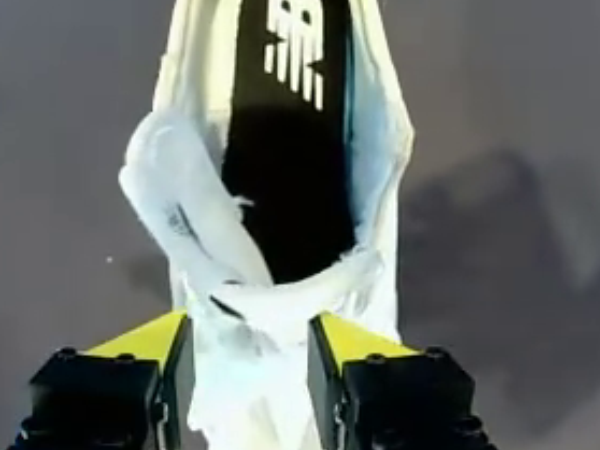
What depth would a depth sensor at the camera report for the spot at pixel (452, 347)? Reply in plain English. Measured from the camera, the spot at pixel (452, 347) is 24.0 centimetres away.
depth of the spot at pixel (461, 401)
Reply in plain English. Relative to the camera, the spot at pixel (461, 401) sits at a depth of 8.4 centimetres.
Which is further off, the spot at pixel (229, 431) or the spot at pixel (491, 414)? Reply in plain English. Between the spot at pixel (229, 431) and the spot at pixel (491, 414), the more distant from the lens is the spot at pixel (491, 414).
